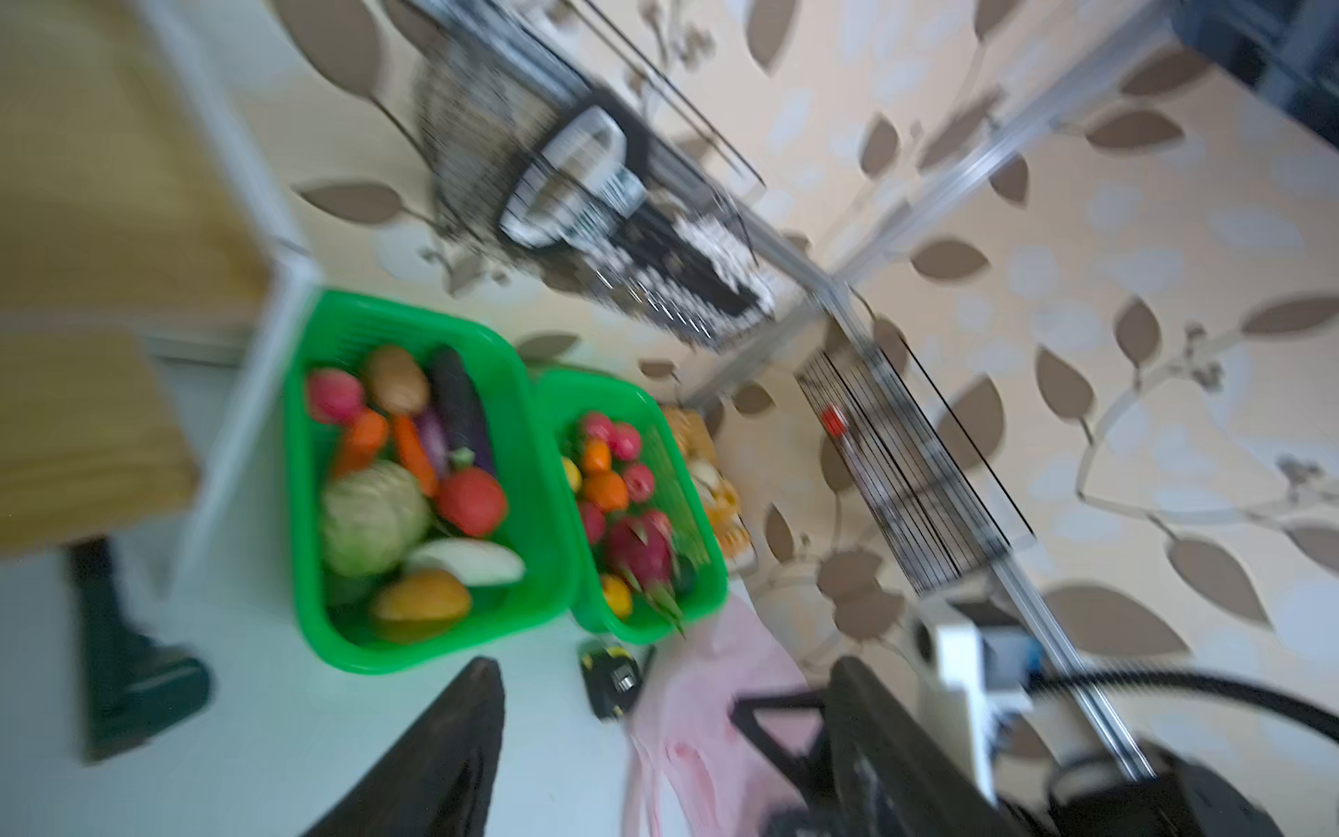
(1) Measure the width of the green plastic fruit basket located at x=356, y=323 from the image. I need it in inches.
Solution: 10.6 in
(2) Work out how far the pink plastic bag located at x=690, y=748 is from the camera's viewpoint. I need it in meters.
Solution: 0.629 m
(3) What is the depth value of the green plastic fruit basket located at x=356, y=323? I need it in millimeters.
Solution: 523 mm
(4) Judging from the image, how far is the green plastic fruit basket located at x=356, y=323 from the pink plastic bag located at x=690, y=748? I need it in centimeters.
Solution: 65.0 cm
